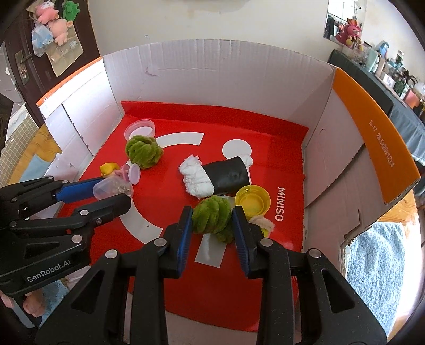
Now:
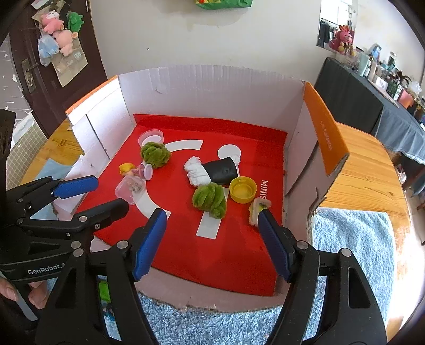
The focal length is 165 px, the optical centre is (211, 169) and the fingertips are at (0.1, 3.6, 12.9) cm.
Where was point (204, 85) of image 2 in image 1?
[207, 65]
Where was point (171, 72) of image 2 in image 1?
[166, 49]
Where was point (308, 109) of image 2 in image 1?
[343, 102]
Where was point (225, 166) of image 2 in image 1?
[233, 170]
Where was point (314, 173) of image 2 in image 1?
[354, 189]
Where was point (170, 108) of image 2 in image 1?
[164, 93]
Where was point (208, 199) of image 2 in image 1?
[211, 222]
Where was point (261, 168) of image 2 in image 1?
[276, 172]
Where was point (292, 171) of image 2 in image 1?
[314, 176]
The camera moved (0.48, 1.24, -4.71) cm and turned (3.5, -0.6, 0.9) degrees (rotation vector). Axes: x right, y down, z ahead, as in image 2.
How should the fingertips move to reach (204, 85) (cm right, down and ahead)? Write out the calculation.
Match in image 1: (207, 65)
Lens distortion: too large to triangulate
Estimated depth ≈ 19.7 cm
Right of the camera ≈ -0.9 cm
Down from the camera ≈ -11.1 cm
Offset = (right, down, depth) - fingertips = (-0.9, -11.1, 19.7) - (0.1, 3.6, 12.9) = (-1.0, -14.7, 6.8) cm
Between the fingers? no
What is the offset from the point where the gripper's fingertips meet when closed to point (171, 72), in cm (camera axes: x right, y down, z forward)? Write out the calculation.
Match in image 1: (166, 49)
Lens distortion: too large to triangulate
Estimated depth ≈ 19.3 cm
Right of the camera ≈ -5.4 cm
Down from the camera ≈ -13.4 cm
Offset = (right, down, depth) - fingertips = (-5.4, -13.4, 19.3) - (0.1, 3.6, 12.9) = (-5.5, -17.0, 6.4) cm
Between the fingers? no
